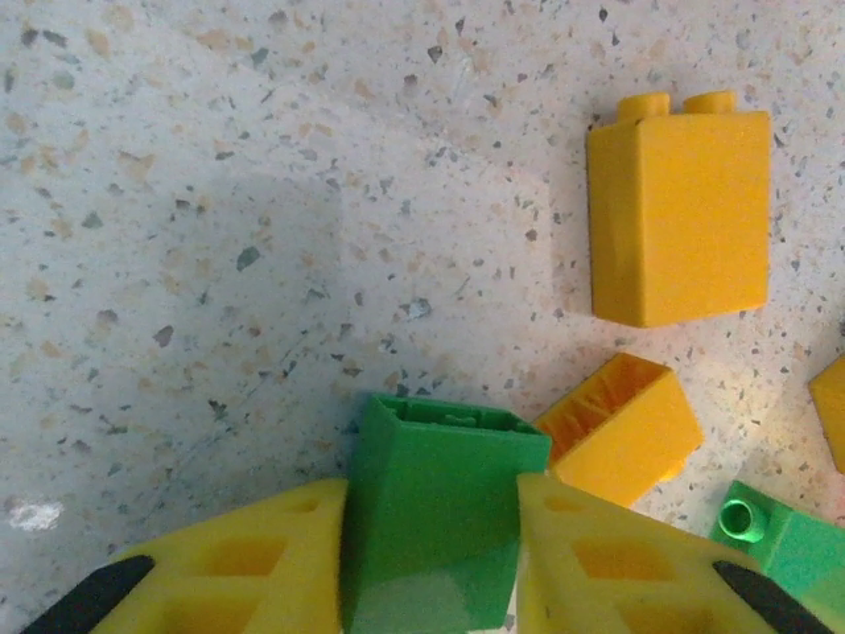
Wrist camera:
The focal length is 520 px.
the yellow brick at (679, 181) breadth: 3.4 cm
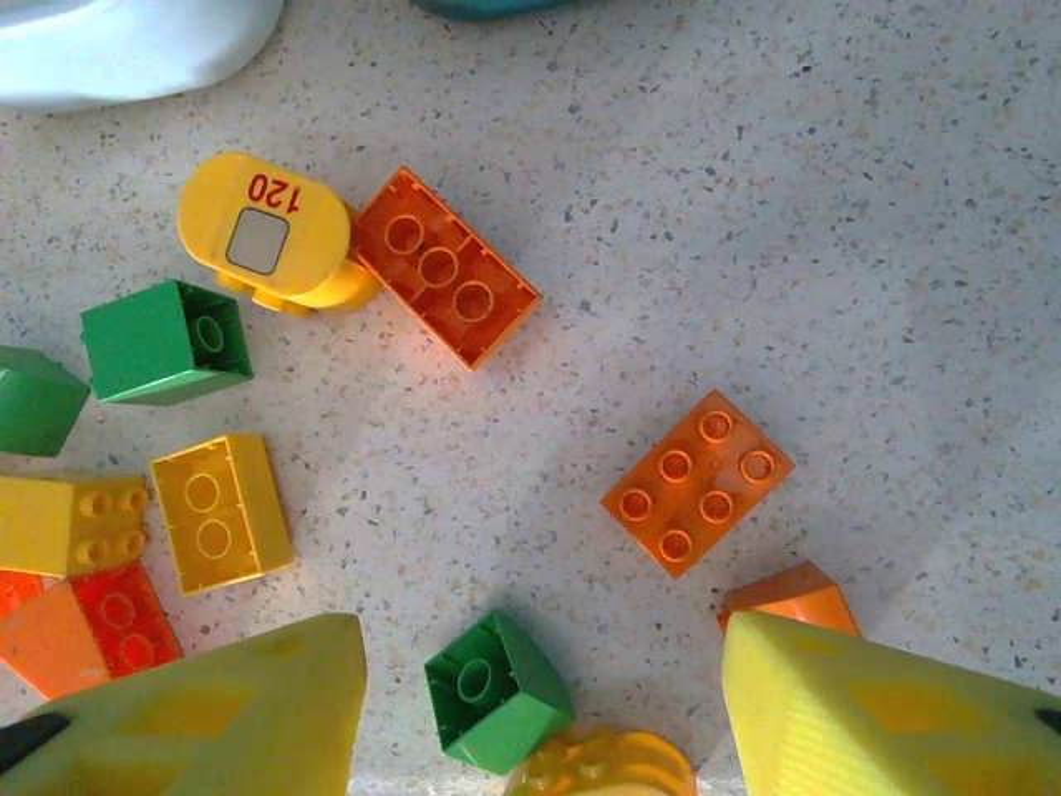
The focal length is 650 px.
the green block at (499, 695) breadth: 4.0 cm
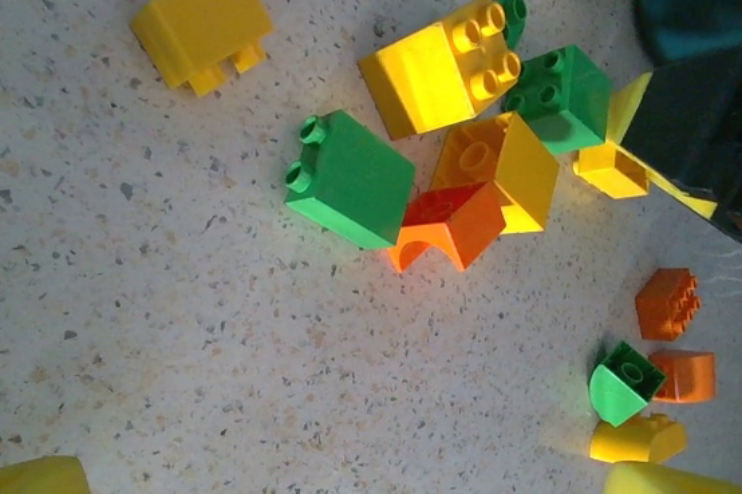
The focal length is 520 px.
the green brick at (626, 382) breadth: 4.3 cm
